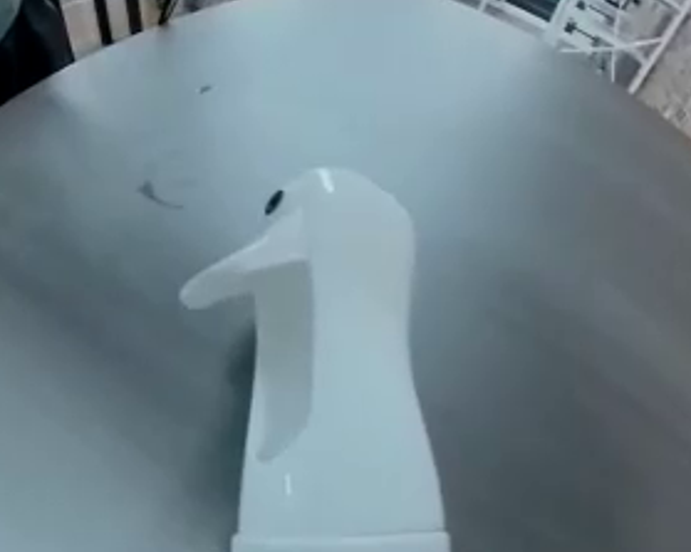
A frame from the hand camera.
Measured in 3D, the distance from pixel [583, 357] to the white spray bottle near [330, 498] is 0.173 m.
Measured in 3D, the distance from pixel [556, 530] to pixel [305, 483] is 0.124 m.
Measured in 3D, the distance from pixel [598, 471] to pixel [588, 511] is 0.021 m.
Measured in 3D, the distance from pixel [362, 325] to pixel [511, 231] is 0.171 m.
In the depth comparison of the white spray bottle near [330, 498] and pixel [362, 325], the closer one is the white spray bottle near [330, 498].
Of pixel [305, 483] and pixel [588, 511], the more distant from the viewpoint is pixel [588, 511].
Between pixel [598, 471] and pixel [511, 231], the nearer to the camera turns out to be pixel [598, 471].
